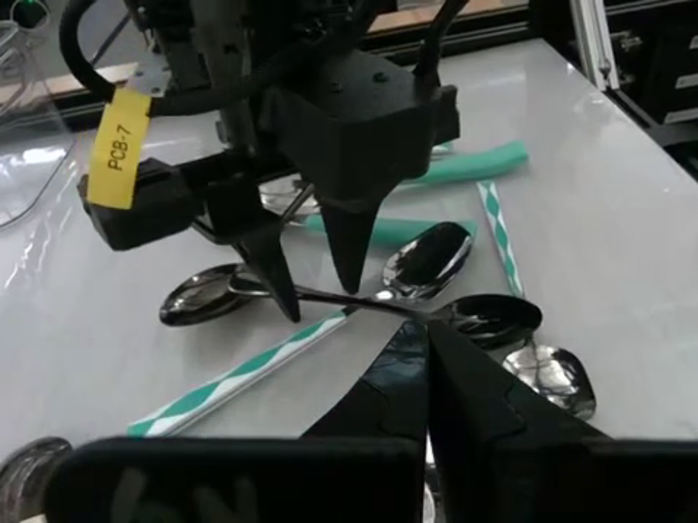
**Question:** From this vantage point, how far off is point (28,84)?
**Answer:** around 46.3 centimeters

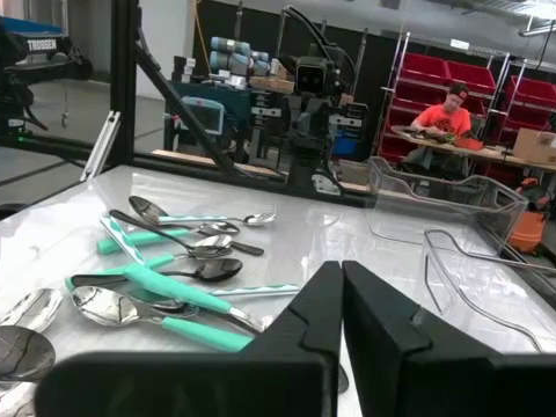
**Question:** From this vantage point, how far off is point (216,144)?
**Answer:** around 75.4 centimeters

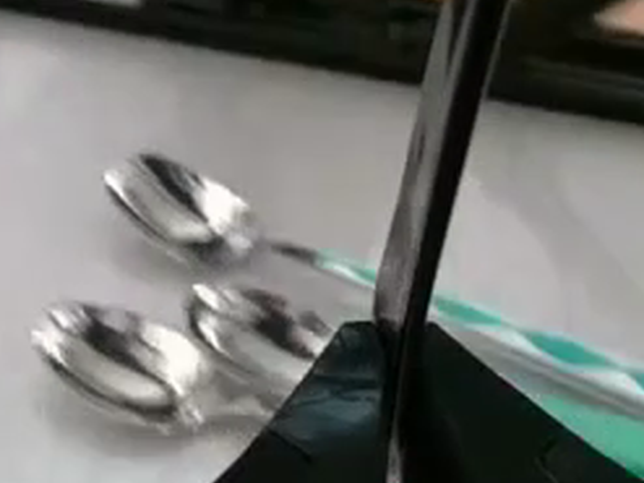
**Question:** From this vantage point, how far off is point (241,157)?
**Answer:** around 35.2 centimeters

